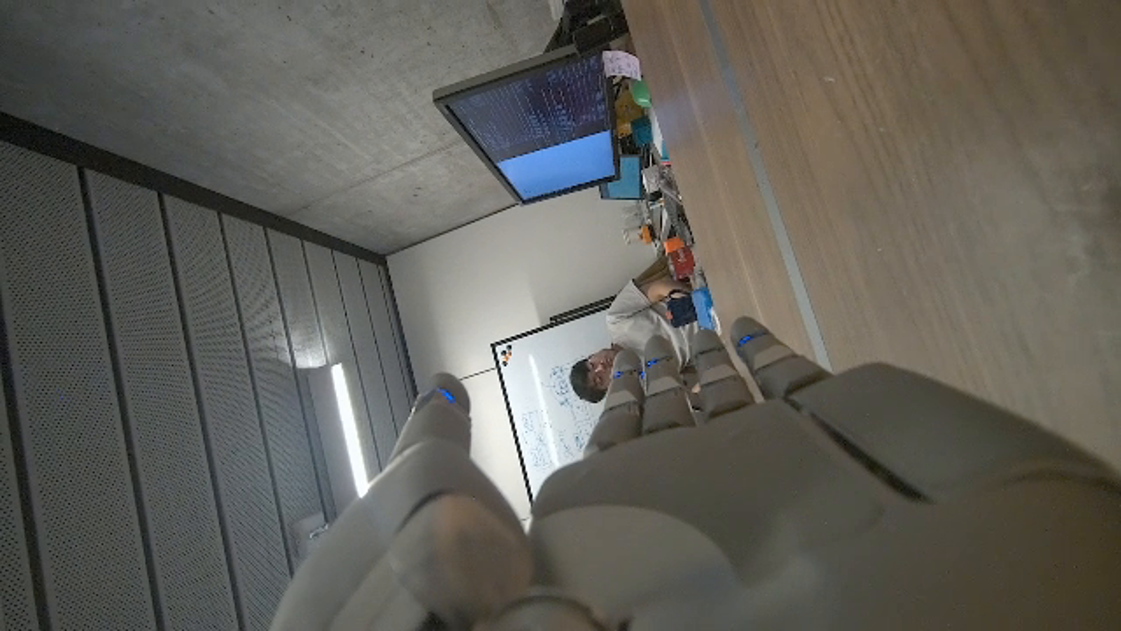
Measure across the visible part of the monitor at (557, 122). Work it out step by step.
Physical size ≈ 36.2 cm
Edge pixels: (473, 149), (612, 106)
Size in pixels = sqrt((612 - 473)^2 + (149 - 106)^2) = 145 px
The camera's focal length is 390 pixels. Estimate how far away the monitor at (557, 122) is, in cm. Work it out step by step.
Depth = focal length * physical size / size in pixels = 390 * 36.2 / 145 = 97.4 cm
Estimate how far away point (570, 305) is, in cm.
242.8
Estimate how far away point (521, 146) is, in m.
1.039
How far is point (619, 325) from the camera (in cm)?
173.7
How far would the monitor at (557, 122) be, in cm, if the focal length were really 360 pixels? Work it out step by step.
Depth = focal length * physical size / size in pixels = 360 * 36.2 / 145 = 89.9 cm
